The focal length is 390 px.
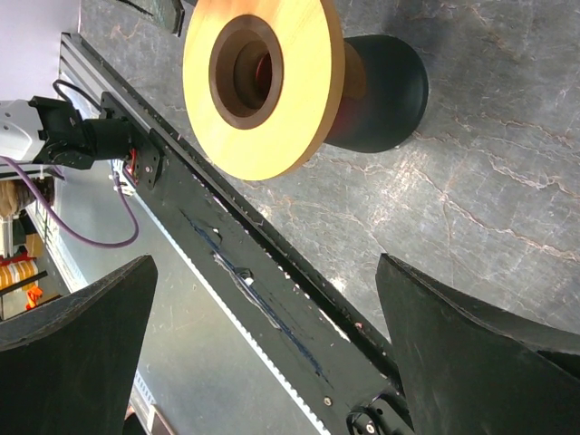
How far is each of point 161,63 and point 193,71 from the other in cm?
31.9

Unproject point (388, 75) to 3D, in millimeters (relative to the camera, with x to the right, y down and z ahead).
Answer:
(67, -97, 269)

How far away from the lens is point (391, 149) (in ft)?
1.067

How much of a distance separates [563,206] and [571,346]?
0.750 feet

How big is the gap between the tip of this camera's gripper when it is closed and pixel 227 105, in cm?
12.3

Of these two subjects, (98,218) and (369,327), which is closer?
(369,327)

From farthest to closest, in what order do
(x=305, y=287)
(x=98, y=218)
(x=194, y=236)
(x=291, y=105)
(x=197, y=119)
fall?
(x=98, y=218)
(x=194, y=236)
(x=305, y=287)
(x=197, y=119)
(x=291, y=105)

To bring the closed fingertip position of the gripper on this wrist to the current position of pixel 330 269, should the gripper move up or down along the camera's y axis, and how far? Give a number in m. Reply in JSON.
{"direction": "down", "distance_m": 0.034}

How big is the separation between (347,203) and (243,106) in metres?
0.161

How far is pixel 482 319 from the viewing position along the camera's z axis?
3.43 inches

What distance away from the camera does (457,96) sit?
0.284 metres

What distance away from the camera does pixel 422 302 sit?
4.24 inches

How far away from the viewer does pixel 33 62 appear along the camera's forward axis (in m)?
0.728

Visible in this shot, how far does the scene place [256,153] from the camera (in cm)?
22.3

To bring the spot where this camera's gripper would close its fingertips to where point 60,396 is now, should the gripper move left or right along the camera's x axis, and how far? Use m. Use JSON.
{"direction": "left", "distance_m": 0.039}

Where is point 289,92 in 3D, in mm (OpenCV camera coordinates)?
(0, -63, 199)

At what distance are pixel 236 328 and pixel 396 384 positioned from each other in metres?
0.222

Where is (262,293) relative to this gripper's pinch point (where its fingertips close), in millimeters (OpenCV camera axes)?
(-24, 72, 313)

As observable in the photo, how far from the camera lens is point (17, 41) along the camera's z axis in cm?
69.1

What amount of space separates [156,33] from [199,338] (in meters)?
0.436

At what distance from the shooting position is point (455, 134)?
0.950 ft

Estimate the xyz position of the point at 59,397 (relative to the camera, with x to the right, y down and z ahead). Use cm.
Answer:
(-4.9, 3.8, 7.9)

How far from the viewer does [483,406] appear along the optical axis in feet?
0.259

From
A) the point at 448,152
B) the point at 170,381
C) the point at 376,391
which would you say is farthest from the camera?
the point at 170,381

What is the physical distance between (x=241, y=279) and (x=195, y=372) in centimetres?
22.5

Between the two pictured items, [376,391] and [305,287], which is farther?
[305,287]

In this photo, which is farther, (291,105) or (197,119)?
(197,119)
